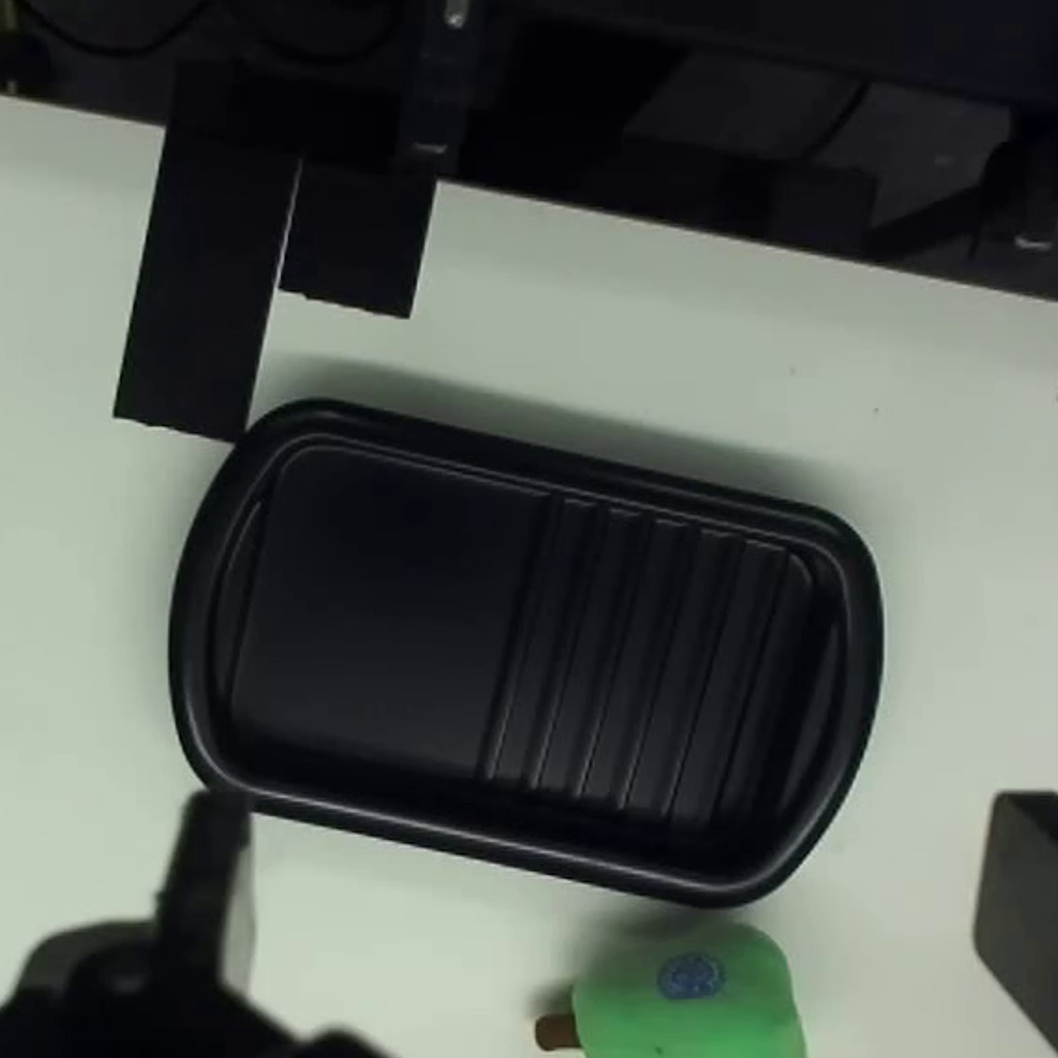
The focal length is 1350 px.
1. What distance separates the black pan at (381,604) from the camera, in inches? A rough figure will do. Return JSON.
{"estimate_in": 21}
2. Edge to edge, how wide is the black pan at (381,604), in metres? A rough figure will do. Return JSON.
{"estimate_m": 0.16}
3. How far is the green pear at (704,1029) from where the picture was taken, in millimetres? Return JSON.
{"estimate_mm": 489}
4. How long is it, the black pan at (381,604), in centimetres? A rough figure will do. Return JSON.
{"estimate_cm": 26}
